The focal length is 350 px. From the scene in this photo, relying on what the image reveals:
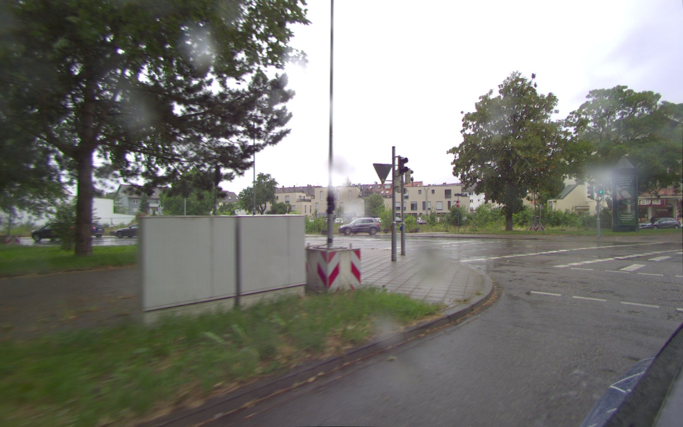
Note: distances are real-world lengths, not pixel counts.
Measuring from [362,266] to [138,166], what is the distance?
10.0 metres

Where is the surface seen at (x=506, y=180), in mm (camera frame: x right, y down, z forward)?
(13878, -2311, 28900)

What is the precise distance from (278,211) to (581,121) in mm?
33701

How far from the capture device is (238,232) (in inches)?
199

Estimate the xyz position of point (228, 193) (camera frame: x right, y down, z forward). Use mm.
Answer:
(-3984, -587, 13025)

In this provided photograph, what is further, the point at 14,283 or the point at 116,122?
the point at 116,122

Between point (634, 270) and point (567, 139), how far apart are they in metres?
23.1

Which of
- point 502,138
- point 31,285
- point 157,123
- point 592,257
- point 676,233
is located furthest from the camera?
point 502,138

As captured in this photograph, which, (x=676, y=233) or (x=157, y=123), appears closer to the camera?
(x=157, y=123)

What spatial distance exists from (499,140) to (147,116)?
25.7 metres

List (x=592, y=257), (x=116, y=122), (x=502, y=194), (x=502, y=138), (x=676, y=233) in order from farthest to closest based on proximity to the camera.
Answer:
1. (x=502, y=194)
2. (x=502, y=138)
3. (x=676, y=233)
4. (x=116, y=122)
5. (x=592, y=257)

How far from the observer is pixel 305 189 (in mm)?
5895

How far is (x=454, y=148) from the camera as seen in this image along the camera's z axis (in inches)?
1195

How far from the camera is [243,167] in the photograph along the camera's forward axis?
12.0 metres

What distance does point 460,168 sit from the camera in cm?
3157

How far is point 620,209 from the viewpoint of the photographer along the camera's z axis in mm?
24986

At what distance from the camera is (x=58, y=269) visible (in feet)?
27.5

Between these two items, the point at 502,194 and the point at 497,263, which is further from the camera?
the point at 502,194

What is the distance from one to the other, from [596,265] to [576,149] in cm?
2289

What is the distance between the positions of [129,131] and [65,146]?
186 centimetres

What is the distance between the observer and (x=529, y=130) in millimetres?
26489

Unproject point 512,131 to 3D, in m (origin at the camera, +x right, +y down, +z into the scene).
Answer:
(13.75, -5.87, 27.69)

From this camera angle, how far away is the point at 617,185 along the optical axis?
82.6 ft
